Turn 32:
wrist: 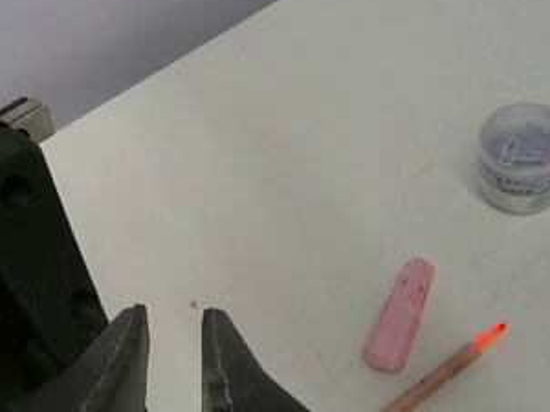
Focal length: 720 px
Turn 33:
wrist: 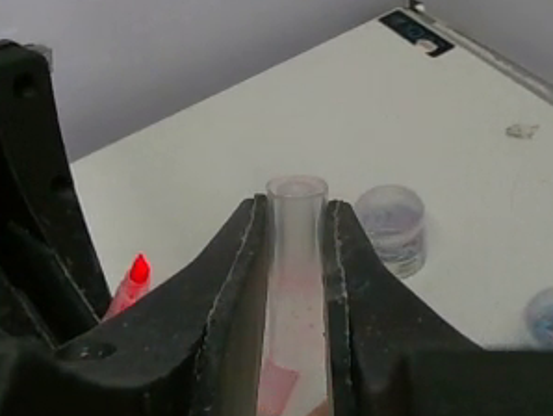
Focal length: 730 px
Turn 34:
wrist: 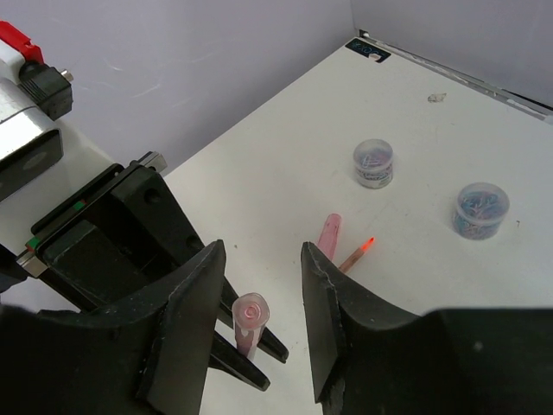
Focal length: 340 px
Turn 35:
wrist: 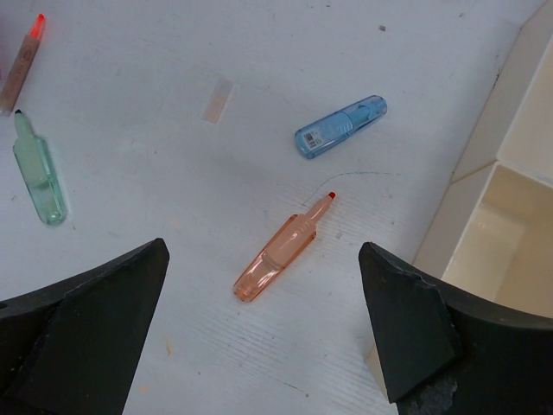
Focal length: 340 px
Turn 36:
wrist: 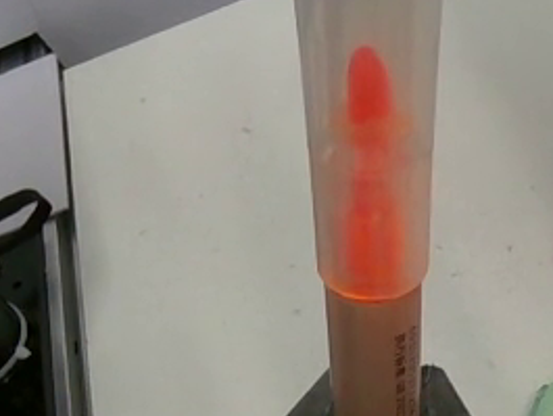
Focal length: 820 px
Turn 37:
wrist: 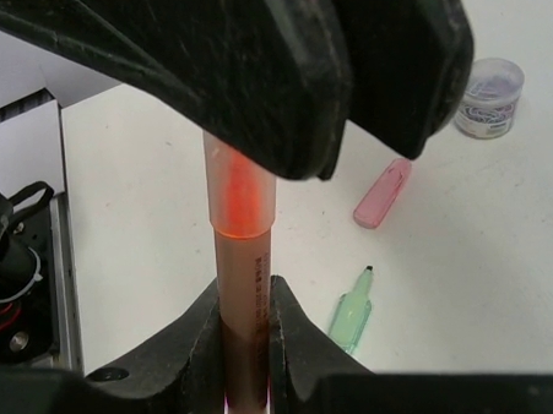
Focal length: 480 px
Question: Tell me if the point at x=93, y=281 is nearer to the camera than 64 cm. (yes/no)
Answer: Yes

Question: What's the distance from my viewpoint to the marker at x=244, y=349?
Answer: 10.7 cm

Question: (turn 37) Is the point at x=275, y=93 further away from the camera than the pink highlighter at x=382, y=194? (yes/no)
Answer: No

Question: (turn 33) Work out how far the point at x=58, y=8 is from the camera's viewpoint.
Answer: 72.3 cm

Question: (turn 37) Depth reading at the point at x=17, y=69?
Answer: 67.4 cm

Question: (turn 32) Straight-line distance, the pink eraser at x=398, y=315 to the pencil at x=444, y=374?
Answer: 4.9 cm

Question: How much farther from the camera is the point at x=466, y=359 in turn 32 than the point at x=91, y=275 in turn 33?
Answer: 25.0 cm

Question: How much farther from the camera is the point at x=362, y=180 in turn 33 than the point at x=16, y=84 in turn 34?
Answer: 57.2 cm

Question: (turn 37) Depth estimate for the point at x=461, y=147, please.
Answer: 48.9 cm

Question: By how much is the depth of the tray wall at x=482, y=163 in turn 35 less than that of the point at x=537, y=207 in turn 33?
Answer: 39.0 cm

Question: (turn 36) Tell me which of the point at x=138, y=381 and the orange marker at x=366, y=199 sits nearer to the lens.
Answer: The orange marker at x=366, y=199

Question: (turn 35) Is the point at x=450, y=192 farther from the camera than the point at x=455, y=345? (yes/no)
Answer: Yes

